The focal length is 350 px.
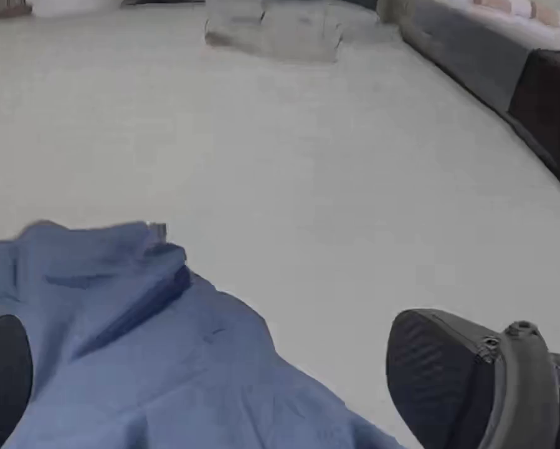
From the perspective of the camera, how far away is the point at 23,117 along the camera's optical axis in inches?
14.87

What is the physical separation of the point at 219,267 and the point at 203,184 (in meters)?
0.098

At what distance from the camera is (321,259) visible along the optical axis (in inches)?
11.41

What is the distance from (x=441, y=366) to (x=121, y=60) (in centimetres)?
64.6

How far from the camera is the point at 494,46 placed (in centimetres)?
144.2

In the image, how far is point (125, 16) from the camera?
777 millimetres

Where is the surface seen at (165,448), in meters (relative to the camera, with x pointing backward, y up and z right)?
(-0.169, -0.128, -0.056)

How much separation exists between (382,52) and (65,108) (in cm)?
64.0

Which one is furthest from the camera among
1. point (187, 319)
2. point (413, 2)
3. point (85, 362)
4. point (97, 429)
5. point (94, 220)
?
point (413, 2)

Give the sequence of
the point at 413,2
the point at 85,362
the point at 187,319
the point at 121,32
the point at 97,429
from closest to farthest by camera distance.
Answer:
1. the point at 97,429
2. the point at 85,362
3. the point at 187,319
4. the point at 121,32
5. the point at 413,2

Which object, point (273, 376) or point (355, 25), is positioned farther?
point (355, 25)

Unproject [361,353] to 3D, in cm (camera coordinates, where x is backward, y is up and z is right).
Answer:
(-23.6, -8.9, 5.7)

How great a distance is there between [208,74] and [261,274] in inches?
15.07

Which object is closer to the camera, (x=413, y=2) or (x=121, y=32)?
(x=121, y=32)

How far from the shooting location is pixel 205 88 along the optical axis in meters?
0.484

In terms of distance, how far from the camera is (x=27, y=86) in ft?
1.455

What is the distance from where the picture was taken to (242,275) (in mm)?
269

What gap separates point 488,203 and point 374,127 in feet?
0.583

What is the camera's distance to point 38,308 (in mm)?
203

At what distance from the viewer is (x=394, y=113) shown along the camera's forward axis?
491 mm

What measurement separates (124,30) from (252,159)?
593mm

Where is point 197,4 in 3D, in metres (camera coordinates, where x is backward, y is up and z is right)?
(-0.896, 0.653, -0.232)

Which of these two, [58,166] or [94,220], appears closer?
[94,220]
